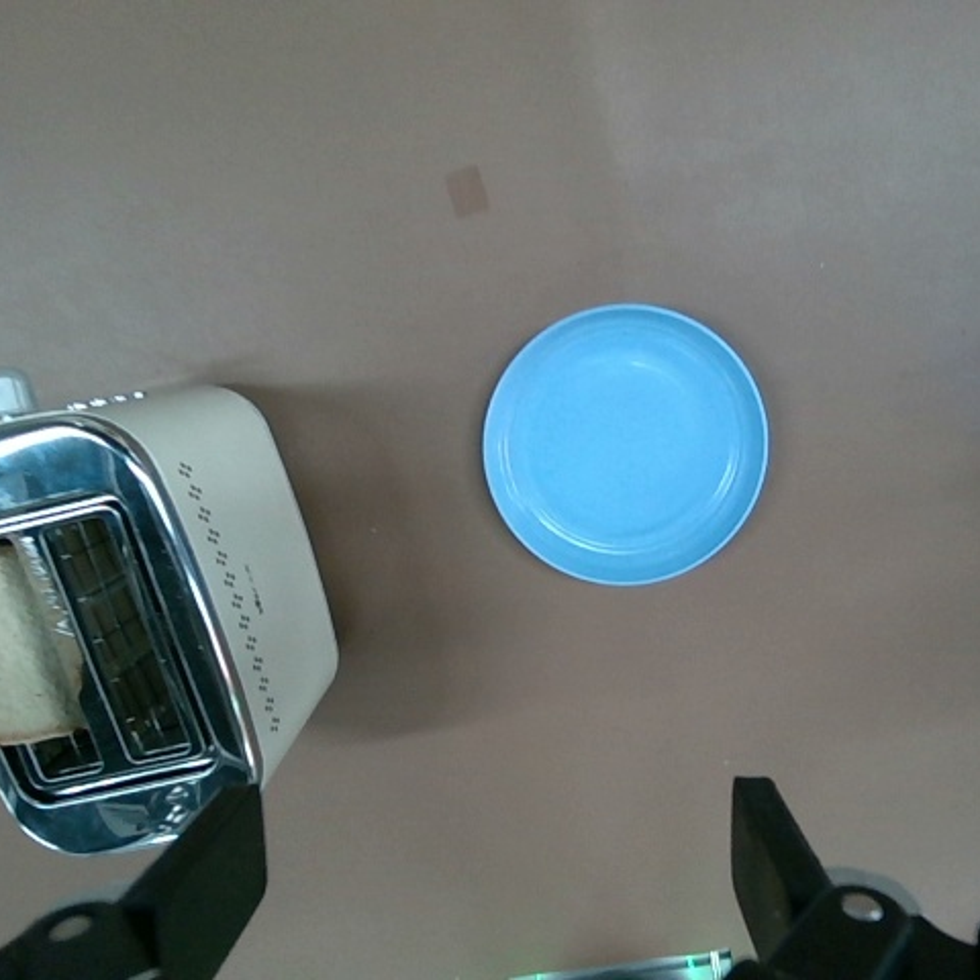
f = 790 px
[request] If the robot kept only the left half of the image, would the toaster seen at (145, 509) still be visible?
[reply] Yes.
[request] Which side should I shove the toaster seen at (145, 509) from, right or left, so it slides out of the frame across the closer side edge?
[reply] Right.
